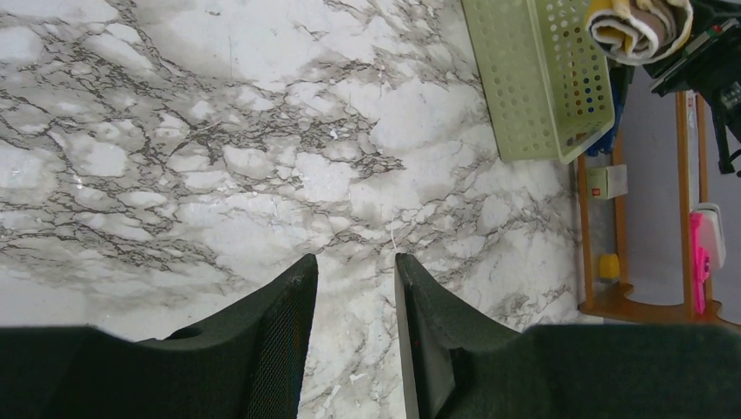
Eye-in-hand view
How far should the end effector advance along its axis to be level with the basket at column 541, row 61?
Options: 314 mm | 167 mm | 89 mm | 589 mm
314 mm
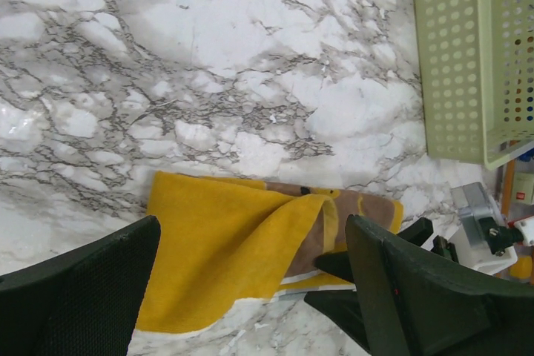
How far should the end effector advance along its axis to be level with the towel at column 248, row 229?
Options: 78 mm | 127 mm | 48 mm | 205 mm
78 mm
